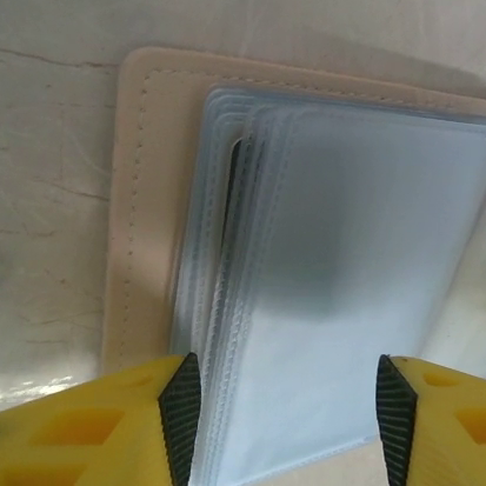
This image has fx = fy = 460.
**Question:** Which vertical edge of the picture, left or right, is nearest to the card holder at x=146, y=228?
**Answer:** left

**Question:** Would the card holder at x=146, y=228 be on the right or left hand side of a person looking over the camera's shoulder?
**Answer:** left

